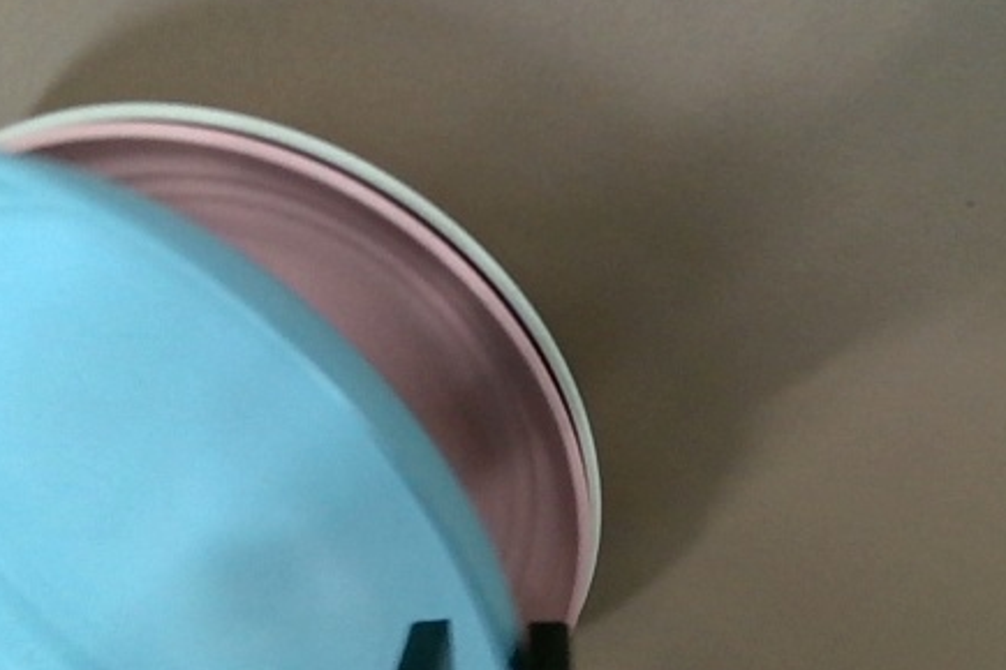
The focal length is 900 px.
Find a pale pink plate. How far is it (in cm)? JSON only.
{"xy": [435, 398], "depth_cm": 18.8}
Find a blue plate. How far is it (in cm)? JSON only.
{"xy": [126, 500], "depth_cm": 18.5}
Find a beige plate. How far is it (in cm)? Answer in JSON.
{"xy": [540, 336], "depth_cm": 17.6}
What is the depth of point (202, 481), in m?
0.179
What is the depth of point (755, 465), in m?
0.225
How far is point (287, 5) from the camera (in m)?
0.194
